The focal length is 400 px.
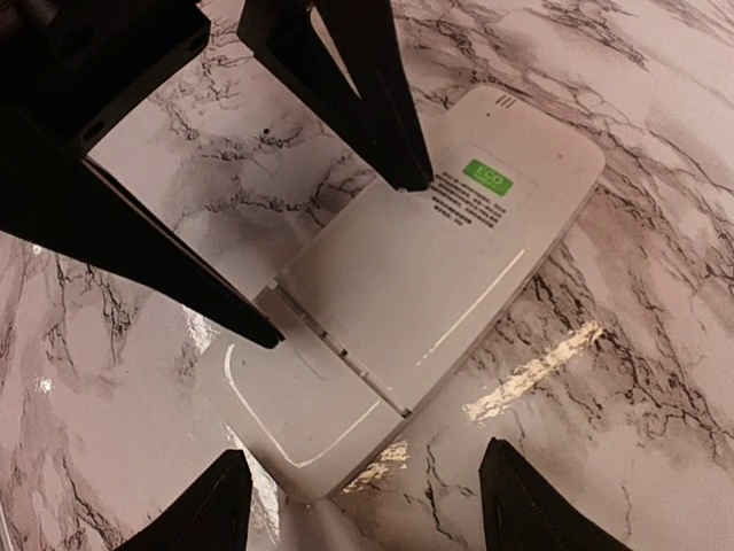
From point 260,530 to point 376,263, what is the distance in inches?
3.46

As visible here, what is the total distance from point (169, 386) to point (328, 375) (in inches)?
2.58

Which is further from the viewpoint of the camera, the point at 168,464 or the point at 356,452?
the point at 168,464

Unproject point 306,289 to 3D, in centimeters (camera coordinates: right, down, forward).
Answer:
(-1.4, 0.5, 10.9)

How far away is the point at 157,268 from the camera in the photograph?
0.064 meters

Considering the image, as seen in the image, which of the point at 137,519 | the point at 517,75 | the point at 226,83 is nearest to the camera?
the point at 137,519

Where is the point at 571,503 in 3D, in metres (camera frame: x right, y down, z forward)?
(0.060, 0.064, 0.086)

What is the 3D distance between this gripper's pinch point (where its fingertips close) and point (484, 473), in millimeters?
32

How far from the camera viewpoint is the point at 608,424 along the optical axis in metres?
0.093

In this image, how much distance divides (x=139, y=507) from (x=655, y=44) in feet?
1.038

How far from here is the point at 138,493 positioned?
0.110 m

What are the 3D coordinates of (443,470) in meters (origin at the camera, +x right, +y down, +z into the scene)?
(0.024, 0.054, 0.098)

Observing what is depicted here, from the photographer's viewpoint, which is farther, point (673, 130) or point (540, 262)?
point (673, 130)

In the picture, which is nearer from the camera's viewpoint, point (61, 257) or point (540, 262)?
point (540, 262)

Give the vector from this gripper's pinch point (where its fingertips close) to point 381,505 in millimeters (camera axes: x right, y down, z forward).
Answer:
(4, 14, 4)

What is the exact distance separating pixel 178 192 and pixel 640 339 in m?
0.185

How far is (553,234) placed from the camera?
0.330ft

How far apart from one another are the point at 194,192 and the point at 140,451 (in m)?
0.106

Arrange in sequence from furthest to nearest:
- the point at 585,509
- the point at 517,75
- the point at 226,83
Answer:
1. the point at 226,83
2. the point at 517,75
3. the point at 585,509

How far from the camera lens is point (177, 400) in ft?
0.398

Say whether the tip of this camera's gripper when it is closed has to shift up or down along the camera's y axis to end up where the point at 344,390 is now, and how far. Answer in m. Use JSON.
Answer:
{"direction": "up", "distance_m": 0.022}

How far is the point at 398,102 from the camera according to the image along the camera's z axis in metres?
0.084

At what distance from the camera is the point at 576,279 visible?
0.111 metres

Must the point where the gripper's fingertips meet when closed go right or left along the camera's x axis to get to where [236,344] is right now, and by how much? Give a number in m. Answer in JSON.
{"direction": "left", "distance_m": 0.037}

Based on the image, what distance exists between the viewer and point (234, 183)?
15.4 centimetres

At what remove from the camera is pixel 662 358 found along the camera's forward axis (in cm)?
9.5

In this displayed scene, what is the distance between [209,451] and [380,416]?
61 millimetres
